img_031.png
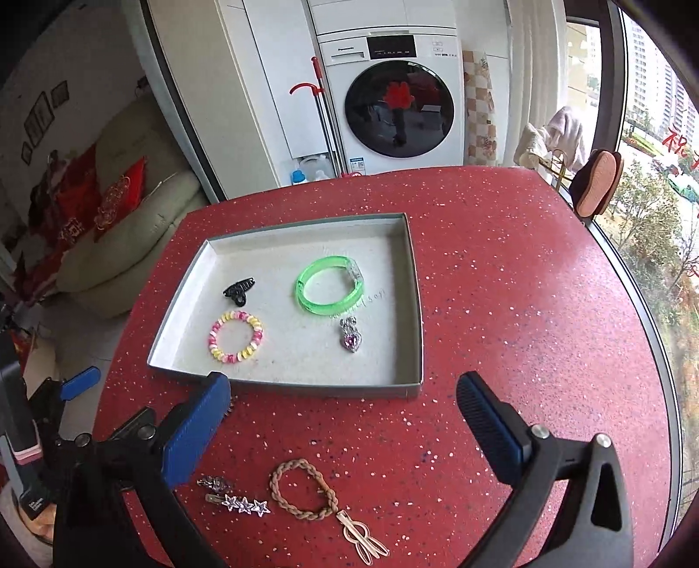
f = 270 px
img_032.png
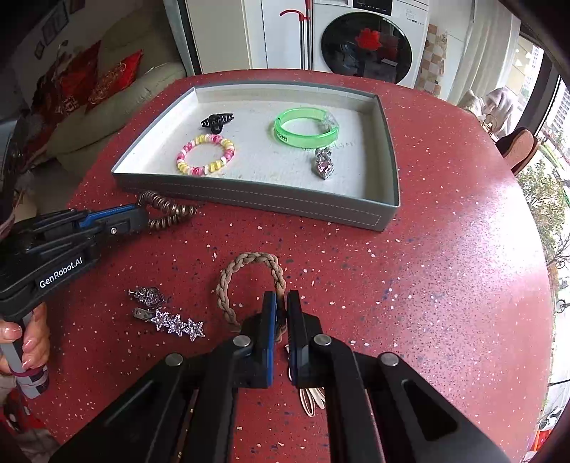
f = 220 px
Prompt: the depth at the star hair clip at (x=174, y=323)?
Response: 14.0 cm

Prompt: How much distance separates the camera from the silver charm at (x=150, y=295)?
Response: 15.4 cm

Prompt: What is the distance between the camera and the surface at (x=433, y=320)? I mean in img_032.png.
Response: 13.5 cm

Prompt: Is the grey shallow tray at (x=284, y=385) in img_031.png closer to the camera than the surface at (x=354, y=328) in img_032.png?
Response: no

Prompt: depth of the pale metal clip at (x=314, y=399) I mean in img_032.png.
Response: 11.9 cm

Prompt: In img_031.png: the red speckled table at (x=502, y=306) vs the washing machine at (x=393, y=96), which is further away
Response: the washing machine

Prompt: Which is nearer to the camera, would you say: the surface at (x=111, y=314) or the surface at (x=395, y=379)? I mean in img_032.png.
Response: the surface at (x=395, y=379)

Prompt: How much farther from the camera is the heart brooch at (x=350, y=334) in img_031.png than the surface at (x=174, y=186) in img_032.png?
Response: 6.6 cm

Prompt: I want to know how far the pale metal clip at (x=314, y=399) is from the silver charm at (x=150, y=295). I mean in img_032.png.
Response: 14.8 cm

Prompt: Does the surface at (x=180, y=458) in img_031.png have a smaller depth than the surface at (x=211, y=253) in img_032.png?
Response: yes

